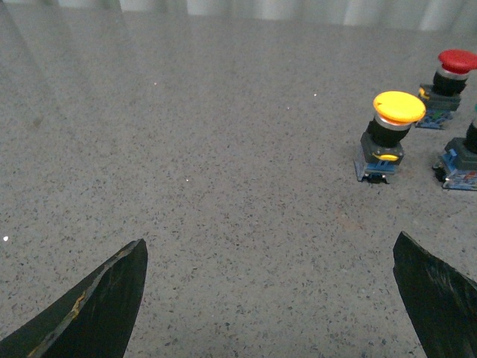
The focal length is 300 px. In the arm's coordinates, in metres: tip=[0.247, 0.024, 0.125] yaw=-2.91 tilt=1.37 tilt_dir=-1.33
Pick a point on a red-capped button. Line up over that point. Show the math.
Red-capped button: pixel (457, 61)
Where the gripper would land: (250, 356)
Offset right in the picture ≈ 0.202 m
Offset up in the picture ≈ 0.231 m
Picture right, in the arm's axes = (cos(yaw), sin(yaw)) = (cos(-2.91), sin(-2.91)) = (-0.973, -0.230)
Picture up, in the arm's axes = (-sin(yaw), cos(yaw)) = (0.230, -0.973)
Move = offset right * picture right + offset up * picture up = 0.202 * (-0.973, -0.230) + 0.231 * (0.230, -0.973) = (-0.143, -0.271) m
New position = tip + move = (0.247, 0.024) + (-0.143, -0.271) = (0.104, -0.247) m
Length of the move = sqrt((-0.143)^2 + (-0.271)^2) = 0.306 m
Lined up to begin with (within 0.02 m)? 0.306 >= 0.02, so no
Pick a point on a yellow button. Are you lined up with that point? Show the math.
Yellow button: pixel (399, 107)
Where the gripper would land: (250, 356)
Offset right in the picture ≈ 0.115 m
Offset up in the picture ≈ 0.148 m
Picture right, in the arm's axes = (cos(yaw), sin(yaw)) = (cos(-2.91), sin(-2.91)) = (-0.973, -0.230)
Picture up, in the arm's axes = (-sin(yaw), cos(yaw)) = (0.230, -0.973)
Move = offset right * picture right + offset up * picture up = 0.115 * (-0.973, -0.230) + 0.148 * (0.230, -0.973) = (-0.078, -0.170) m
New position = tip + move = (0.247, 0.024) + (-0.078, -0.170) = (0.169, -0.146) m
Length of the move = sqrt((-0.078)^2 + (-0.170)^2) = 0.187 m
Lined up (within 0.02 m)? 0.187 >= 0.02, so no
